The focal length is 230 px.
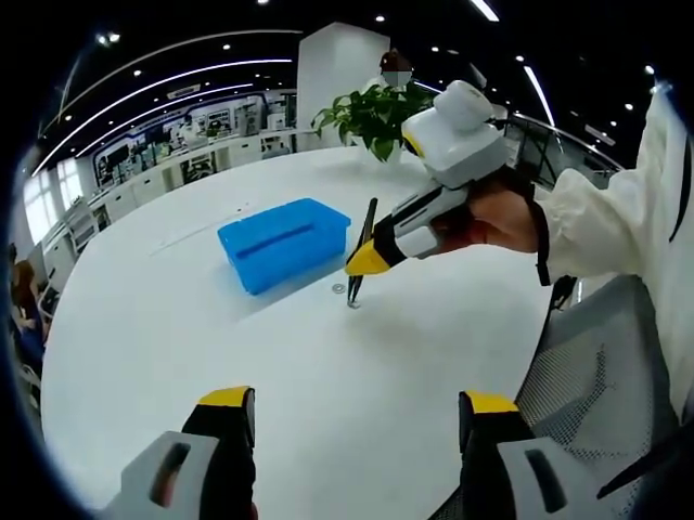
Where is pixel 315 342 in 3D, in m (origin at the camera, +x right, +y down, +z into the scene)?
(-0.044, 0.067, 0.222)

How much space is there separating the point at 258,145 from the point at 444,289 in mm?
2425

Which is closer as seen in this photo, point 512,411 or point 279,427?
point 512,411

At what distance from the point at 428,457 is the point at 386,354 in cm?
11.0

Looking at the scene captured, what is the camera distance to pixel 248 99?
3.00 metres

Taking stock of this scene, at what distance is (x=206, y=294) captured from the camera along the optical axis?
0.26 m

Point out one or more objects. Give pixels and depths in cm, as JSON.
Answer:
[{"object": "washer", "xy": [338, 288], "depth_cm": 28.3}]

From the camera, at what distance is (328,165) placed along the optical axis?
749 millimetres

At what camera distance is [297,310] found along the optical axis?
9.95 inches

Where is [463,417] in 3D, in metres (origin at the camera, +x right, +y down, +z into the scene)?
(0.048, 0.064, 0.081)

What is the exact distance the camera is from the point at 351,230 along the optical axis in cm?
39.1

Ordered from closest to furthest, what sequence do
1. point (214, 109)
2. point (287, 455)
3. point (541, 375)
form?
1. point (287, 455)
2. point (541, 375)
3. point (214, 109)

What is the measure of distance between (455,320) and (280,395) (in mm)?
207

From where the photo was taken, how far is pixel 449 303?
270 mm

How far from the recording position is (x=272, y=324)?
23.6 centimetres

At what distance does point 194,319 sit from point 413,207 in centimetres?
28.3

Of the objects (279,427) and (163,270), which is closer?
(279,427)

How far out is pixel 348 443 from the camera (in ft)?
0.49
